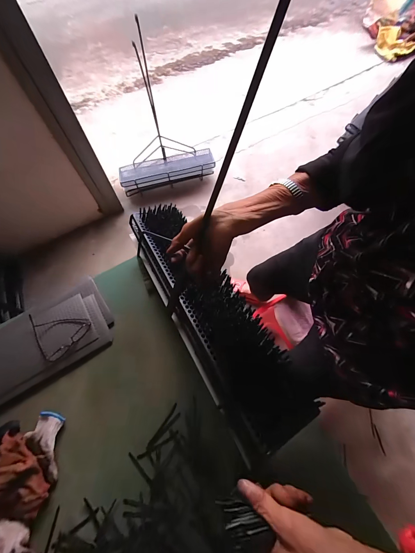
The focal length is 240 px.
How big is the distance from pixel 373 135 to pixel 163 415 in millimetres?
677

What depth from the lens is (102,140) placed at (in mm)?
1957

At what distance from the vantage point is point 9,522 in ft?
1.782

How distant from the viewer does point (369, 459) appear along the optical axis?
1137 mm

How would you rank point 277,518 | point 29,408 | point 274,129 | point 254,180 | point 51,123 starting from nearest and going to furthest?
point 277,518
point 29,408
point 51,123
point 254,180
point 274,129

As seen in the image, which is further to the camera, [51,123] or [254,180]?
[254,180]

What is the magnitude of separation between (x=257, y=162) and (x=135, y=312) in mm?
1485

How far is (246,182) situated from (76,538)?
1.715 m

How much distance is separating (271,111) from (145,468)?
7.552ft

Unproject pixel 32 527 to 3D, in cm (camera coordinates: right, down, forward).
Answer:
(-36.3, 50.4, 55.3)

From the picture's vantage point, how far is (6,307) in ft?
3.900

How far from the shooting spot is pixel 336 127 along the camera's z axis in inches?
66.42

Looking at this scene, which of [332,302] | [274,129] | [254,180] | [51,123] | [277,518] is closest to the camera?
[277,518]

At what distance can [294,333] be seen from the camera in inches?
32.54

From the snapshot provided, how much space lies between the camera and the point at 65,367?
65.1cm

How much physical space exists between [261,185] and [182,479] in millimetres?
1623

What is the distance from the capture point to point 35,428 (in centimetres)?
59.9

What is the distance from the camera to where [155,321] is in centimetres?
73.7

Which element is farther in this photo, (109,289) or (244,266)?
(244,266)

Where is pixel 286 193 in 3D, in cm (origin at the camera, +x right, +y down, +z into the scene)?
(12.4, -13.6, 37.4)

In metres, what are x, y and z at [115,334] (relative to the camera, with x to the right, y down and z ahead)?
(-0.261, 0.150, 0.698)

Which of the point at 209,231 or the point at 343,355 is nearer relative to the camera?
the point at 209,231

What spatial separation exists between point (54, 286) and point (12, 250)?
0.961ft
